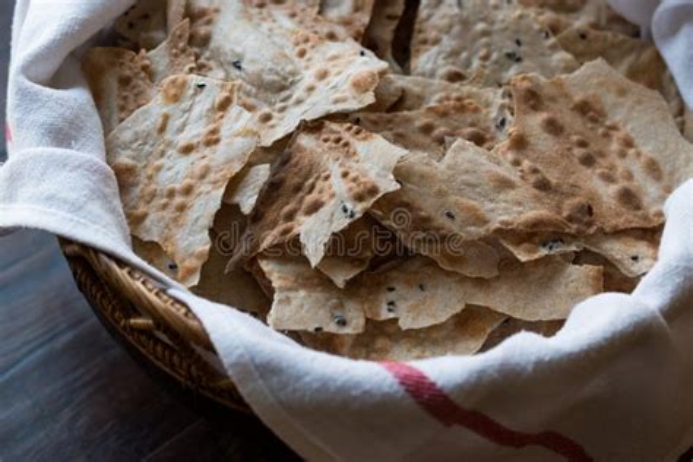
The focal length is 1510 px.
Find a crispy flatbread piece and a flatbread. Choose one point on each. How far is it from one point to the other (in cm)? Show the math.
Crispy flatbread piece: at (180, 165), depth ≈ 53.1 cm
Flatbread: at (420, 294), depth ≈ 50.2 cm
Gap across the image ≈ 9.4 cm
Depth gap = 53.1 − 50.2 = 2.9 cm
Straight-line distance = √(gap across the image² + depth gap²) = √(9.4² + 2.9²) = 9.8 cm
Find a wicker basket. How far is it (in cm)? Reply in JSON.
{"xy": [151, 325], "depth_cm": 47.1}
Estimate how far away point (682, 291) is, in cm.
46.5
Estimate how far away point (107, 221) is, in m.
0.495
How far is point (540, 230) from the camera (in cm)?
51.1
